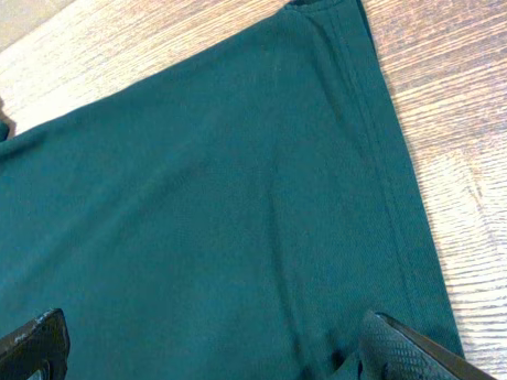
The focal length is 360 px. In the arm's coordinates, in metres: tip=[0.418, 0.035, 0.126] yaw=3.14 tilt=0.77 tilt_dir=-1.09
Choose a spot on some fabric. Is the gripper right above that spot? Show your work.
Fabric: at (197, 214)
Going straight down, the gripper lands at: (314, 303)
Error right in the picture ≈ -0.081 m
Error up in the picture ≈ 0.061 m
Picture right, in the arm's axes = (cos(yaw), sin(yaw)) = (cos(3.14), sin(3.14)) = (-1.000, 0.002)
Picture up, in the arm's axes = (-sin(yaw), cos(yaw)) = (-0.002, -1.000)
Move = error right × picture right + error up × picture up = -0.081 × (-1.000, 0.002) + 0.061 × (-0.002, -1.000) = (0.081, -0.061) m
Target = tip + move = (0.418, 0.035) + (0.081, -0.061) = (0.499, -0.026) m
Length of the move = √(0.081² + (-0.061)²) = 0.101 m
Lined up (within 0.02 m)? 0.101 ≥ 0.02, so no
